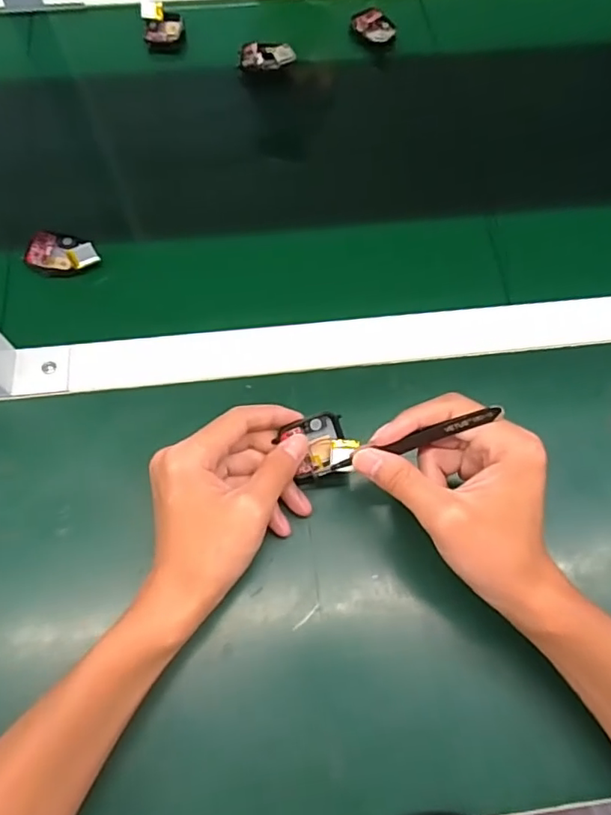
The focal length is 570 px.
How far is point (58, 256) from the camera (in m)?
0.461
